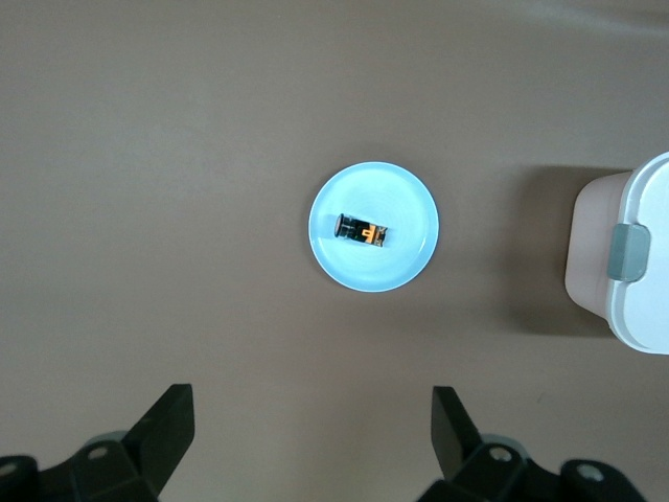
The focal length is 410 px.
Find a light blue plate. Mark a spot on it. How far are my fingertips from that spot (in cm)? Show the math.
Where the fingertips would meet: pixel (312, 408), depth ~ 16.4 cm
Light blue plate: pixel (382, 194), depth ~ 58.6 cm
Forward = object depth - fingertip depth = 58.6 - 16.4 = 42.2 cm
Right of the fingertips ~ 7.4 cm
Down from the fingertips ~ -15.1 cm
Total distance = sqrt(forward**2 + right**2 + down**2) = sqrt(42.2**2 + 7.4**2 + (-15.1)**2) = 45.4 cm
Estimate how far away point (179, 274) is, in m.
0.595
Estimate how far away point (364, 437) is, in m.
0.641
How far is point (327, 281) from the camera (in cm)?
60.6
